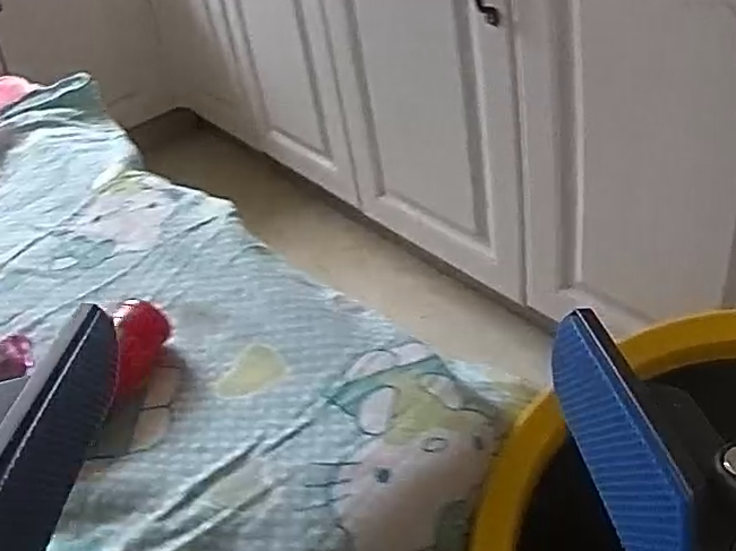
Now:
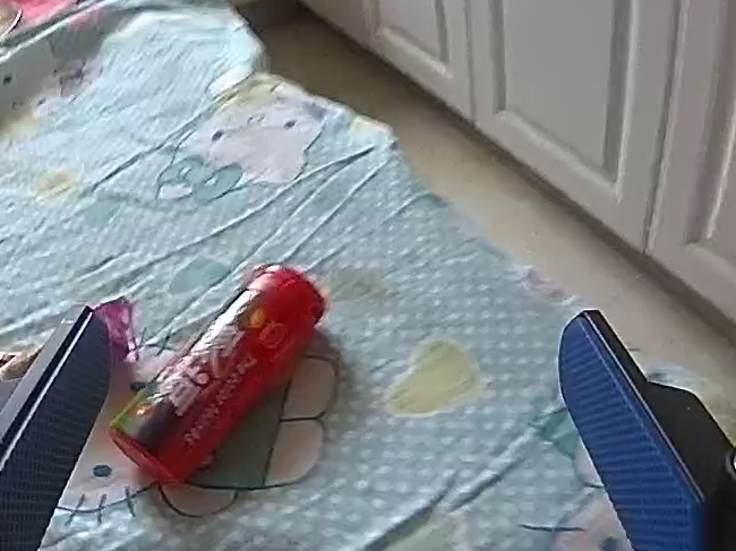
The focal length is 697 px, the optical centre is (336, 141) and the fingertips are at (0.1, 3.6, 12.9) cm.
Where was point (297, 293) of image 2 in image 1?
[151, 323]
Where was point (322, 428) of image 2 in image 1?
[169, 411]
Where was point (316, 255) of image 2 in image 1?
[168, 296]
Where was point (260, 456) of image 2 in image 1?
[125, 434]
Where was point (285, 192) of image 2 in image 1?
[147, 255]
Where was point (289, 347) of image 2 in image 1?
[145, 361]
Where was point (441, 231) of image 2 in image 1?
[261, 270]
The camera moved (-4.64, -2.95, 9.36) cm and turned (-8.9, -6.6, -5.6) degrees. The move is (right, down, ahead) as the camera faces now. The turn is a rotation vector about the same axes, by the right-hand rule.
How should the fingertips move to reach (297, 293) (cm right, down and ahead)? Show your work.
Same point in image 1: (151, 323)
Lens distortion: small
With the camera's turn undone = (151, 323) rotated by (8.9, 6.6, 5.6) degrees = (228, 194)
Disparity in y = 194 − 293 = -99 px
Pixels from centre = 194 − 141 = 53 px
Depth = (focal length × move down − pixels from centre × move ahead) ÷ disparity = (697 × (-2.95) − 53 × 9.36) ÷ (-99) = (-2056.15 − 496.08) ÷ (-99) = -2552.23 ÷ (-99) = 25.8 cm
Right of the camera = (x − centre x) × depth ÷ focal length = (297 − 336) × 25.8 ÷ 697 = -1.4 cm
Down from the camera = (y − centre y) × depth ÷ focal length = (293 − 141) × 25.8 ÷ 697 = 5.6 cm
From the fingertips = (right, down, depth) − fingertips = (-1.4, 5.6, 25.8) − (0.1, 3.6, 12.9) = (-1.5, 2.0, 12.9) cm
Between the fingers? no
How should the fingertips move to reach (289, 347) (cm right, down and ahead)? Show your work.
Same point in image 1: (145, 361)
Lens distortion: large, but it has little effect on this depth
With the camera's turn undone = (145, 361) rotated by (8.9, 6.6, 5.6) degrees = (220, 228)
Disparity in y = 228 − 347 = -119 px
Pixels from centre = 228 − 141 = 87 px
Depth = (focal length × move down − pixels from centre × move ahead) ÷ disparity = (697 × (-2.95) − 87 × 9.36) ÷ (-119) = (-2056.15 − 814.32) ÷ (-119) = -2870.47 ÷ (-119) = 24.1 cm
Right of the camera ≈ -1.7 cm
Down from the camera ≈ 7.4 cm
From the fingertips = (right, down, depth) − fingertips = (-1.7, 7.4, 24.1) − (0.1, 3.6, 12.9) = (-1.8, 3.8, 11.2) cm
Between the fingers? no
